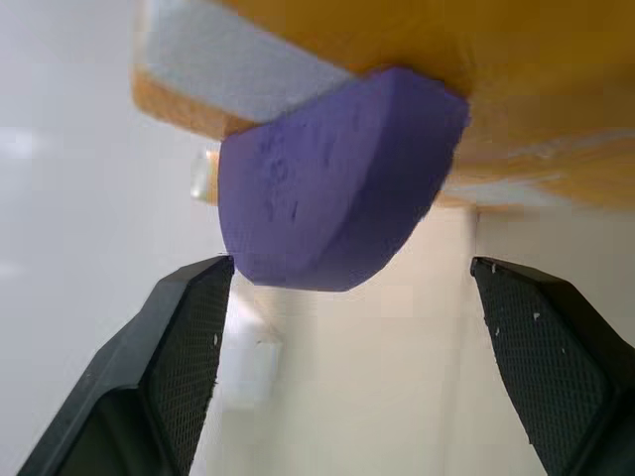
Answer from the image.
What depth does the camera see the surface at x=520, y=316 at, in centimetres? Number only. 8.2
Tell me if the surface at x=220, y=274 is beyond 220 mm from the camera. no
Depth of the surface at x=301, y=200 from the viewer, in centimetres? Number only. 7.7
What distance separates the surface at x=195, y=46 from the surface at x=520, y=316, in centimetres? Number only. 8.3
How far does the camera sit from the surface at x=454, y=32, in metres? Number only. 0.055
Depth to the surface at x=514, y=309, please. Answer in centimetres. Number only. 8.4
